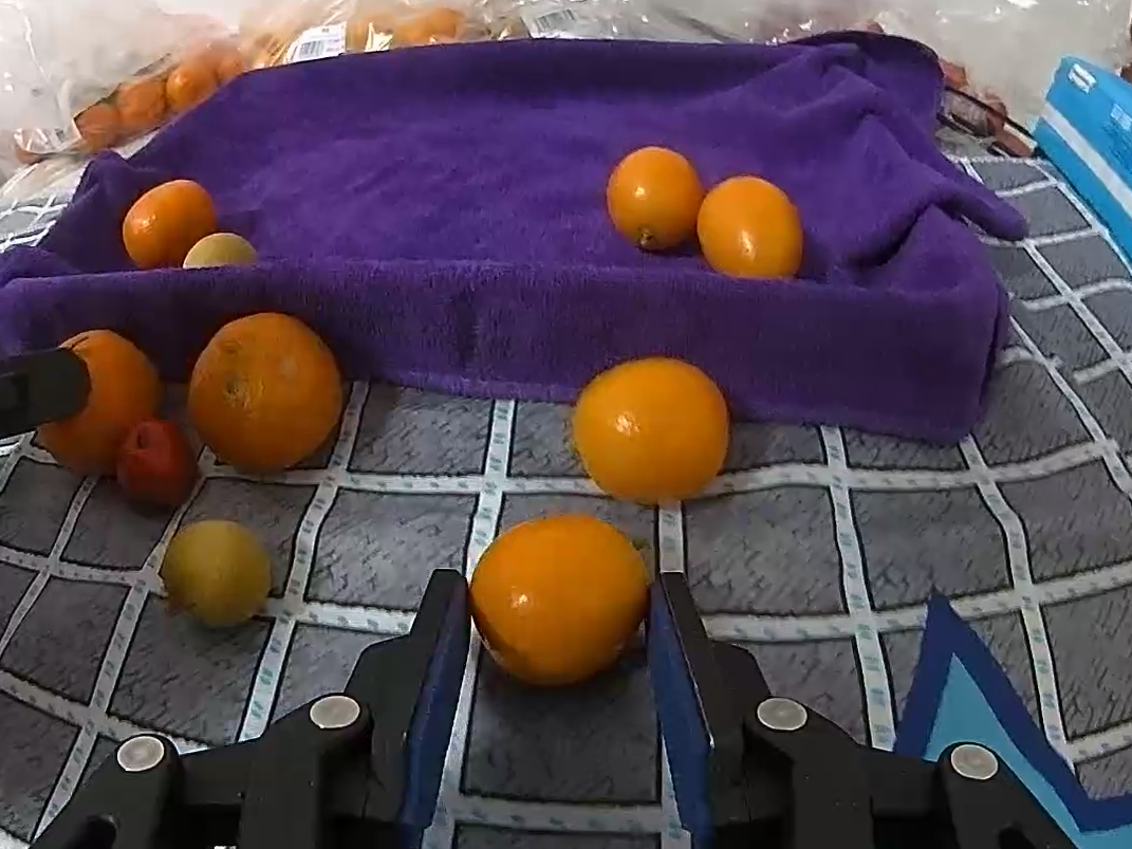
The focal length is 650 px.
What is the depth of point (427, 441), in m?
0.166
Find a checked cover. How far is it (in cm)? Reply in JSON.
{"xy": [1072, 496], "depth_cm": 12.9}
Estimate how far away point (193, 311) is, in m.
0.167
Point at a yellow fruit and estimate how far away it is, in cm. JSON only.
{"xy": [218, 574], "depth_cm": 12.2}
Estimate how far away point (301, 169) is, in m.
0.272
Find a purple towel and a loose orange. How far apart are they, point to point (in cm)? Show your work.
Purple towel: at (438, 149), depth ~ 27.2 cm
Loose orange: at (555, 632), depth ~ 10.6 cm
Offset across the image ~ 16.8 cm
Depth offset = 27.2 - 10.6 = 16.6 cm
Total distance = sqrt(offset across the image**2 + depth offset**2) = sqrt(16.8**2 + 16.6**2) = 23.6 cm
